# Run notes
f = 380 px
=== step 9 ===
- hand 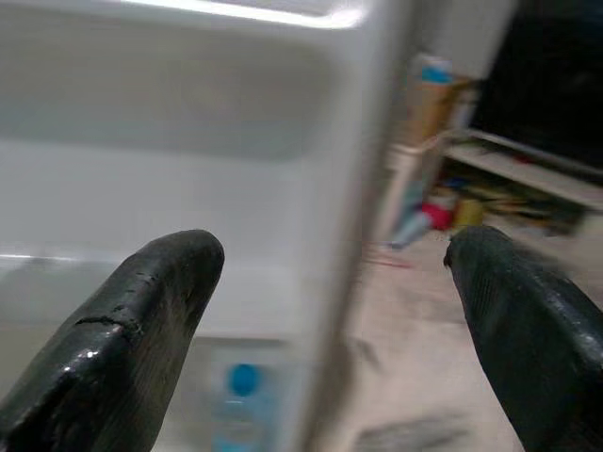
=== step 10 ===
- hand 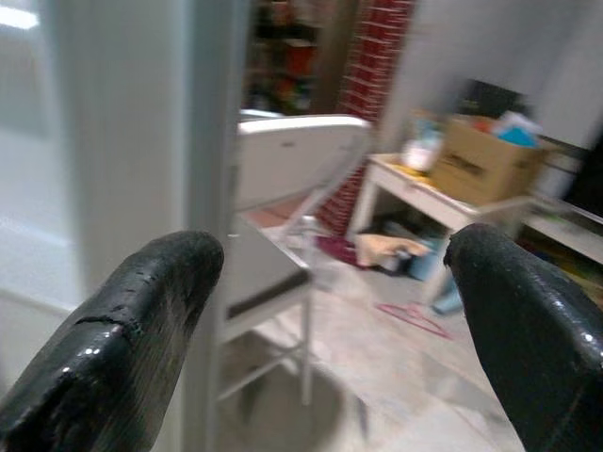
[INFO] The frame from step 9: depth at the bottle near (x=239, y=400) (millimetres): 377
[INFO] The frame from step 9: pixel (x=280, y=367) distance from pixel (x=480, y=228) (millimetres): 235
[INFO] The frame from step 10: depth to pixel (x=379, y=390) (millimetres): 1078
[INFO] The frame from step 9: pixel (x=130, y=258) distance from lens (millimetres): 75
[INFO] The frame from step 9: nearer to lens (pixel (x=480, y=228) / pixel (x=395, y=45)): pixel (x=480, y=228)
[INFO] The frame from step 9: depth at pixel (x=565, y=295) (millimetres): 65
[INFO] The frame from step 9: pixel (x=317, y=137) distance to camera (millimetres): 226
